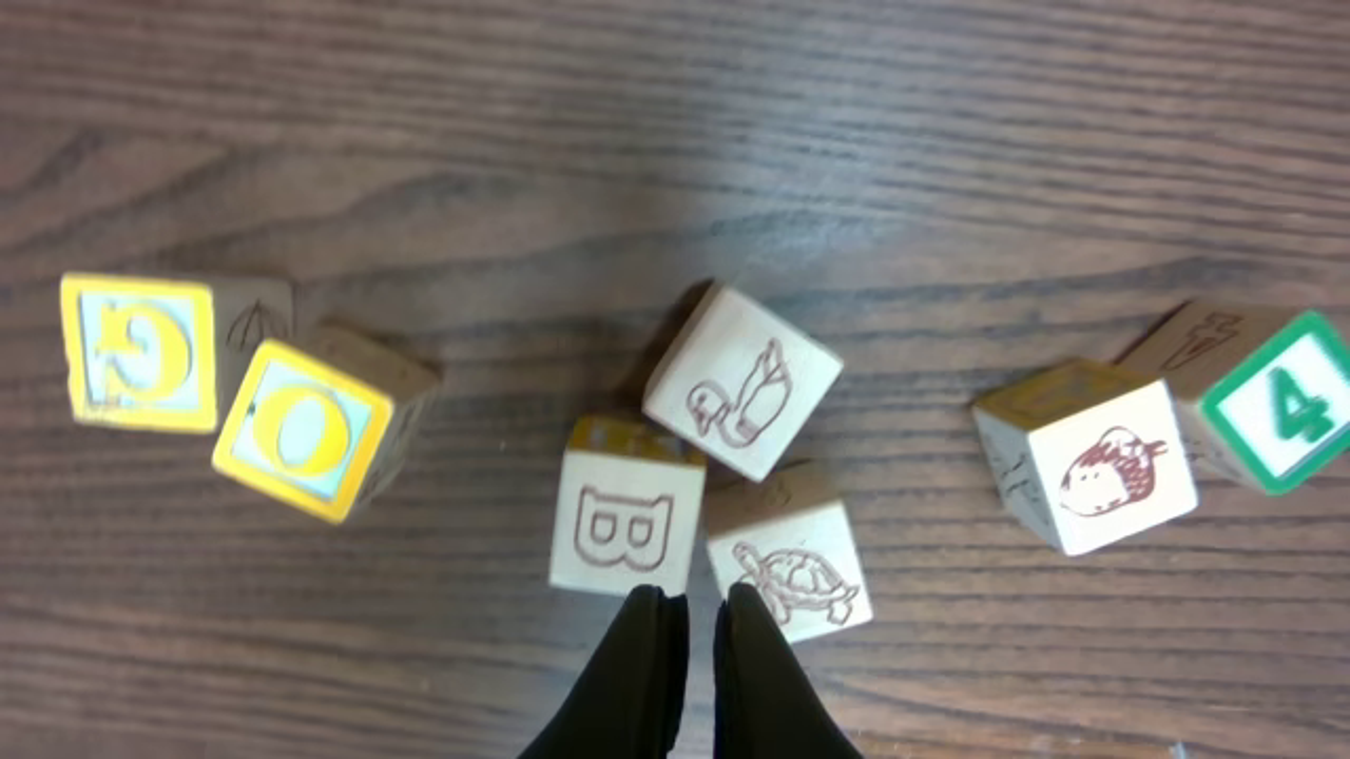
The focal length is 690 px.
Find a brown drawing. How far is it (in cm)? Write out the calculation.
Pixel: (743, 418)
Edges: (699, 430), (787, 375)
Span in the image = sqrt((787 - 699)^2 + (430 - 375)^2) = 104 px
Actual span: about 2.1 cm
Depth = focal length * actual span / span in the image = 690 * 2.1 / 104 = 13.9 cm
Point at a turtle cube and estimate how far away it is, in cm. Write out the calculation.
Pixel: (781, 536)
Edges: (718, 577), (851, 537)
Span in the image = sqrt((851 - 718)^2 + (577 - 537)^2) = 139 px
Actual span: about 2.9 cm
Depth = focal length * actual span / span in the image = 690 * 2.9 / 139 = 14.4 cm
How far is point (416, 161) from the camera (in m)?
0.158
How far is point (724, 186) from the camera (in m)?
0.160
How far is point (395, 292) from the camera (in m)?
0.163
